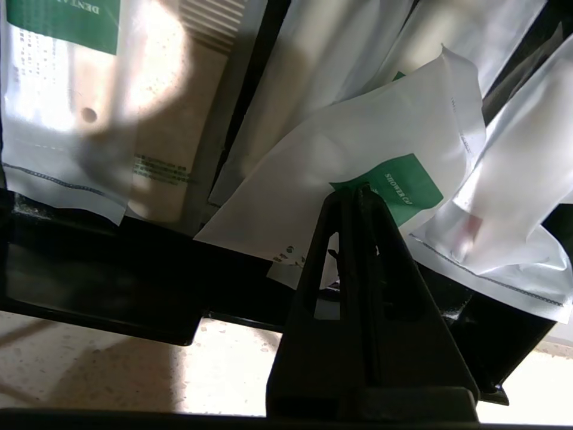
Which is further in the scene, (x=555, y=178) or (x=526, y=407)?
(x=526, y=407)

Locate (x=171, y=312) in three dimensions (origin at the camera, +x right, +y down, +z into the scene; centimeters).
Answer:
(-3.9, 3.4, 13.7)

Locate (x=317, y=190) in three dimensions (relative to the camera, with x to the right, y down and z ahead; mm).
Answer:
(10, -8, 128)

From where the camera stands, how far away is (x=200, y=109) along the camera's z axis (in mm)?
130

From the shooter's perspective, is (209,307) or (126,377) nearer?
(209,307)

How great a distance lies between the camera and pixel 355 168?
0.122 m

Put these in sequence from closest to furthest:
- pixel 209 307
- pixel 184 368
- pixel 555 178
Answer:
1. pixel 555 178
2. pixel 209 307
3. pixel 184 368

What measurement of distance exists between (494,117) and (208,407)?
20.2 centimetres

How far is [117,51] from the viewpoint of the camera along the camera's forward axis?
11.8 cm

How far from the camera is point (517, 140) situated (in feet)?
0.408

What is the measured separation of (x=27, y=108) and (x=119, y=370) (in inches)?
5.40

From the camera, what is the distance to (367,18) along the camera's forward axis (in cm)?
10.9

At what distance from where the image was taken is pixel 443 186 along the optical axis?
12.2cm

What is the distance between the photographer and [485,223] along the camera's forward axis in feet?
0.445

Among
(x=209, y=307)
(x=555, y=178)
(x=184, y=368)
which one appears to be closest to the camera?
(x=555, y=178)

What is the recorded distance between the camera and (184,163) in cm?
13.9

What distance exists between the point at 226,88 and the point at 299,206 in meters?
0.045

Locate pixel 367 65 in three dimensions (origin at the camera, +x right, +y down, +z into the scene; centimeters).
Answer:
(2.5, -4.6, 11.8)

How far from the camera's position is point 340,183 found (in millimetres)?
126

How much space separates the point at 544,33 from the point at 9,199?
0.634 ft

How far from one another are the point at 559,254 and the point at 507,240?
0.064 feet

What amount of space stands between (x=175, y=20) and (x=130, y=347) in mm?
154

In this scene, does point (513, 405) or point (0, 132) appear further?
point (513, 405)
